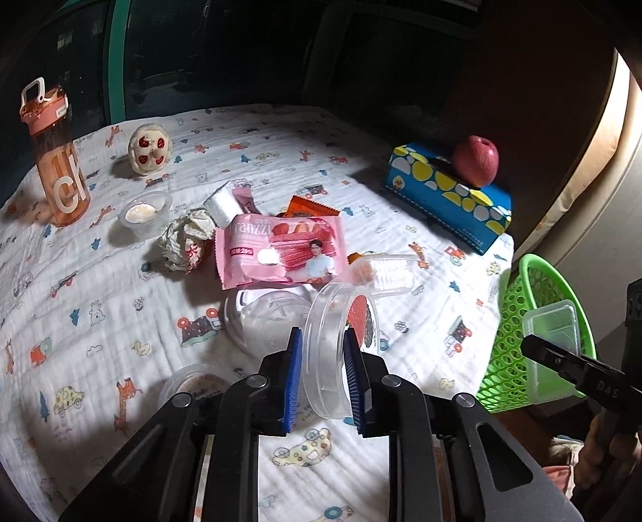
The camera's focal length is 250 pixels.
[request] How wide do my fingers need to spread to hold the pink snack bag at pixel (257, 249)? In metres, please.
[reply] Around 0.064 m, I'd say.
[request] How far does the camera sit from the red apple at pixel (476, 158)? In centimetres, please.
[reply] Approximately 28.9 cm.
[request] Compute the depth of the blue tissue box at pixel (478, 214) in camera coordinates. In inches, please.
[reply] Its depth is about 12.6 in.
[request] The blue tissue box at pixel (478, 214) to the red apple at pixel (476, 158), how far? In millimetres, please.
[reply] Approximately 88 mm.
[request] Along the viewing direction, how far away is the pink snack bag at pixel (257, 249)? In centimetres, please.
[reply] It's 21.7 cm away.
